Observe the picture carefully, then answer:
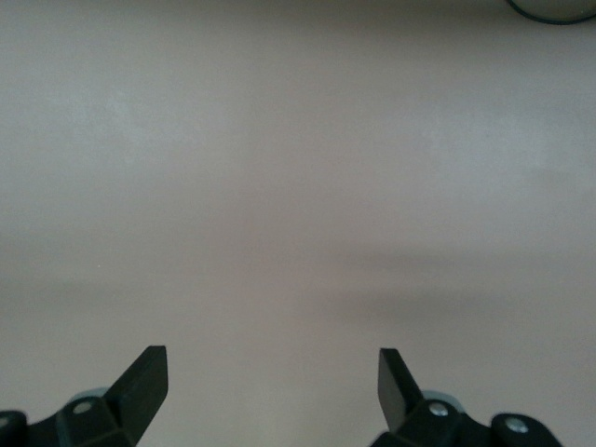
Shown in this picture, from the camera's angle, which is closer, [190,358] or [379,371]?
[379,371]

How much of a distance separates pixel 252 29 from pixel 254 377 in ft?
1.815

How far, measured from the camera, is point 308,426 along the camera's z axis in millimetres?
624

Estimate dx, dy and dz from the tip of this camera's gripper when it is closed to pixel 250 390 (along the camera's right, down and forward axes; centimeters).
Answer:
(-7.5, 22.2, 44.5)

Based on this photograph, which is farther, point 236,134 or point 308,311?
point 308,311

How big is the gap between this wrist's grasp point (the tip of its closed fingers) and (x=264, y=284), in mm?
426

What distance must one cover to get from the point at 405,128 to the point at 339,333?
35.1 centimetres

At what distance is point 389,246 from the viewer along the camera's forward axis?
589 mm

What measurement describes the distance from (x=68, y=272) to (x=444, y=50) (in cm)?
68.2

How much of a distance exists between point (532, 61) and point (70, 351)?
0.873m

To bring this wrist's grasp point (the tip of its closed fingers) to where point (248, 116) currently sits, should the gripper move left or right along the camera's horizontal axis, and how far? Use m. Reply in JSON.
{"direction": "left", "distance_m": 0.069}

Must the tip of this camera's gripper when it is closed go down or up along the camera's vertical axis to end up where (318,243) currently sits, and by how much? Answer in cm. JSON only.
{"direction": "up", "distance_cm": 3.0}

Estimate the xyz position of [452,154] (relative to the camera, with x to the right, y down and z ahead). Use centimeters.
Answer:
(24.3, -11.4, 57.5)

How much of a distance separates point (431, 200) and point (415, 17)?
28.2 cm

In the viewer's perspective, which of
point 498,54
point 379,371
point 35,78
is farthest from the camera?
point 498,54

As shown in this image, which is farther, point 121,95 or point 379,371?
point 121,95

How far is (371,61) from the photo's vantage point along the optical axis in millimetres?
548

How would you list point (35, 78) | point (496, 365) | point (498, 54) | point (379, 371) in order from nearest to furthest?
1. point (379, 371)
2. point (35, 78)
3. point (498, 54)
4. point (496, 365)

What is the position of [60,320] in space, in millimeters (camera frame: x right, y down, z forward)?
(-384, 154, 573)

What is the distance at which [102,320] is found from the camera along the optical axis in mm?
577

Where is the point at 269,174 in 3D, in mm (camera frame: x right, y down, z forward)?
(-48, -78, 563)

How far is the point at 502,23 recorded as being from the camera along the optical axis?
55.1 cm

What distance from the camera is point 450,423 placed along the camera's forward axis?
9.8cm

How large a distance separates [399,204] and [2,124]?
0.613 meters

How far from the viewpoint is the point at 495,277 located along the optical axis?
0.607 m

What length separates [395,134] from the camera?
56.5 centimetres

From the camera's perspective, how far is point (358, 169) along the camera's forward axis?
22.43 inches
